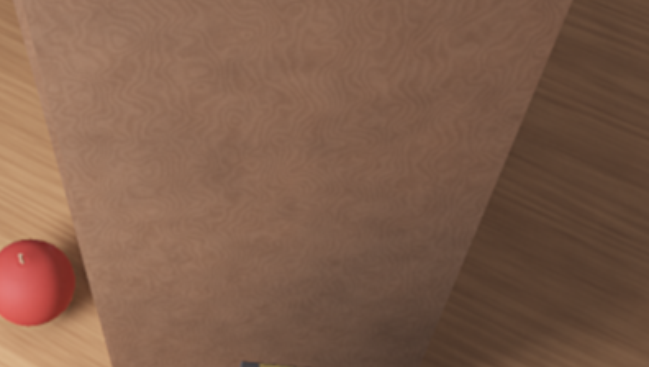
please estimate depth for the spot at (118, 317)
In this image, the depth of the spot at (118, 317) is roughly 50.9 cm.
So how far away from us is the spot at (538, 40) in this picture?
Judging by eye, the spot at (538, 40) is 37.4 cm from the camera.
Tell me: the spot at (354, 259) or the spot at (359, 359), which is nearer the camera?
When the spot at (354, 259) and the spot at (359, 359) are compared by distance to the camera, the closer is the spot at (354, 259).
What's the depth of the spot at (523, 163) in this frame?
Seen from the camera, the spot at (523, 163) lies at a depth of 80.6 cm.
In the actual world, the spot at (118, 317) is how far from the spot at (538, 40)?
The distance separating the spot at (118, 317) and the spot at (538, 40) is roughly 26.9 cm.
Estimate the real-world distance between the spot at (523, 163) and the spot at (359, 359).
Measured in 3D, the distance from the spot at (523, 163) to the spot at (359, 359) is 27.7 cm.
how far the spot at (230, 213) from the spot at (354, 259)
As the crow flies, the spot at (230, 213) to the spot at (354, 259) is 8.5 cm.
